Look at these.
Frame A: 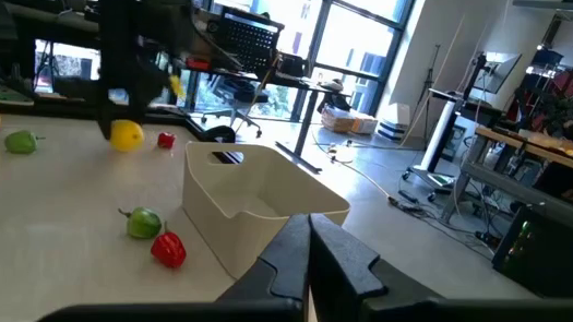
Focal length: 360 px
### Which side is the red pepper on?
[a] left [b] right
a

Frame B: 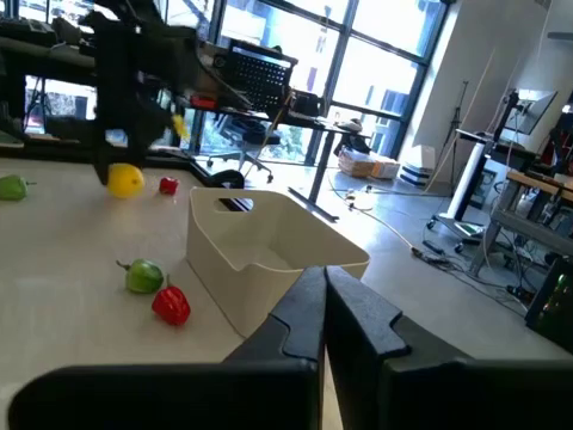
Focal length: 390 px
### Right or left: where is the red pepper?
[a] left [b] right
a

